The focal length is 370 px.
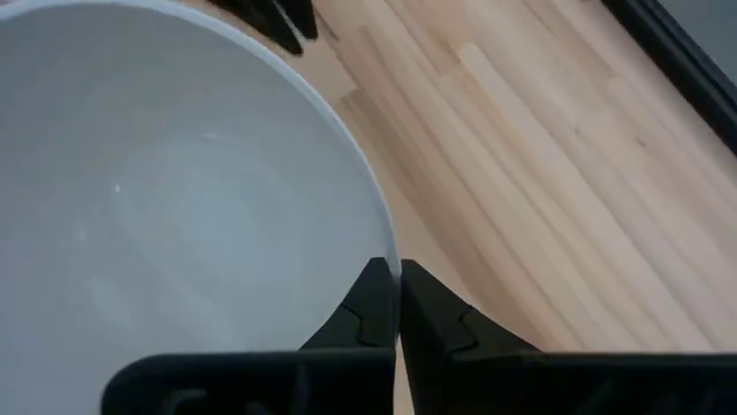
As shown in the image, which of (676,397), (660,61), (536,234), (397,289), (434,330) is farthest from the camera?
(660,61)

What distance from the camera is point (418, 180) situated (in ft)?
1.097

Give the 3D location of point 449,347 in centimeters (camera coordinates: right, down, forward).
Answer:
(1.4, 2.3, 6.1)

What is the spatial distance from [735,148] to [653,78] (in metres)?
0.097

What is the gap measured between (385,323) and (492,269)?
0.905 ft

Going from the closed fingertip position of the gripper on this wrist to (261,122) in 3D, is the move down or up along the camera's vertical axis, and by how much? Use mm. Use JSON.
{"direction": "up", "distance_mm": 47}

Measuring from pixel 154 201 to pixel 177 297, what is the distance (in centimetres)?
3.9

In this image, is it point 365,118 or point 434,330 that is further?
point 365,118

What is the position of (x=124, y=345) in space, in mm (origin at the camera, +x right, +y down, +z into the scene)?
(-93, 52, 143)

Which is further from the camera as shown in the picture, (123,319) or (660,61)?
(660,61)

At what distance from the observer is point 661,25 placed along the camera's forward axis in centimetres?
35.7

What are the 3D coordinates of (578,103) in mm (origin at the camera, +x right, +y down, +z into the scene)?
(203, -101, 355)

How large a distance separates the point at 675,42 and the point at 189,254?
1.493 ft

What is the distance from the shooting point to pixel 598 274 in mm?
323

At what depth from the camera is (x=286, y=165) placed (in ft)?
0.426

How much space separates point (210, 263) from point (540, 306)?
27.7cm

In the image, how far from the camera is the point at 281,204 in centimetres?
13.6

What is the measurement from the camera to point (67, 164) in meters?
0.132

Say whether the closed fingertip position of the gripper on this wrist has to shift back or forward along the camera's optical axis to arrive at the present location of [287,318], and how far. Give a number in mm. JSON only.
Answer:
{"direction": "forward", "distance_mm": 28}

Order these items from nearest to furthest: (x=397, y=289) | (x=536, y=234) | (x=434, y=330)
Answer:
(x=434, y=330) → (x=397, y=289) → (x=536, y=234)

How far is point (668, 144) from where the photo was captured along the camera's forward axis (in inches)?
13.74

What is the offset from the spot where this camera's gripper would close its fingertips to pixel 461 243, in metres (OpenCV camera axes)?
(0.072, 0.011, 0.215)

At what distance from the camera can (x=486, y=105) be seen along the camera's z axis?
0.352 metres

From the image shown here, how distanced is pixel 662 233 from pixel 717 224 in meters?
0.053

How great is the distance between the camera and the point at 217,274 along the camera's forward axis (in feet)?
0.476

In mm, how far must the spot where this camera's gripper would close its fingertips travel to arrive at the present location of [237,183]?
71
